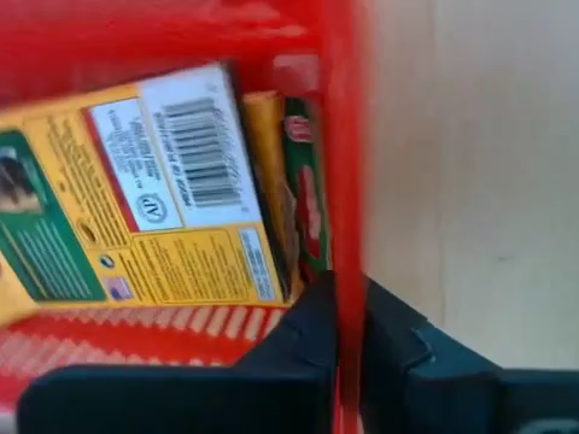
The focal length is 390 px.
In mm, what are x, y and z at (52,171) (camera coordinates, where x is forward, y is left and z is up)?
(123, 73, 14)

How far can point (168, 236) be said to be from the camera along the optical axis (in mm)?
123

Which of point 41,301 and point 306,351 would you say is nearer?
point 306,351

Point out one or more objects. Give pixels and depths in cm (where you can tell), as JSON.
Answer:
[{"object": "yellow box", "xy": [106, 192], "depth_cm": 12.1}, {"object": "tray", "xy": [345, 181]}]

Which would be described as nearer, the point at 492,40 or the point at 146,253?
the point at 492,40

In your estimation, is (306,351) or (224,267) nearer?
(306,351)

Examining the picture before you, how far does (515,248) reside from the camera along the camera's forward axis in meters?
0.118

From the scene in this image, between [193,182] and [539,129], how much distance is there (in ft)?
0.314

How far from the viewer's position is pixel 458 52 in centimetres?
9.9

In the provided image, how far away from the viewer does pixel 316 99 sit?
0.357ft

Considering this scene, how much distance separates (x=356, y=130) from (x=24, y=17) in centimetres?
10.9

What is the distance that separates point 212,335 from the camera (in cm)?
13.3

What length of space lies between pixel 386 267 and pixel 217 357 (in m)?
0.064

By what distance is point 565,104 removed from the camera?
9.7cm

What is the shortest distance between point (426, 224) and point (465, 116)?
0.035 m

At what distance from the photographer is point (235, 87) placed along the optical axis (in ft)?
0.341

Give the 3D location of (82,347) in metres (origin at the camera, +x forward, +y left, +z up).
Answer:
(0.145, 0.076, -0.048)

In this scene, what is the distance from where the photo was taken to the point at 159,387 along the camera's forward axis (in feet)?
0.114
